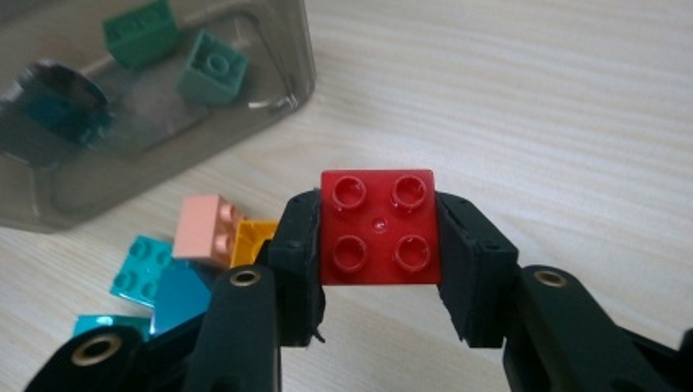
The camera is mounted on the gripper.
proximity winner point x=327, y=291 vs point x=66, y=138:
point x=327, y=291
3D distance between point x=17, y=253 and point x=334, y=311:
20cm
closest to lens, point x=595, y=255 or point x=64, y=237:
point x=595, y=255
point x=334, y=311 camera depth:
18cm
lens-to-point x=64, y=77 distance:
21cm
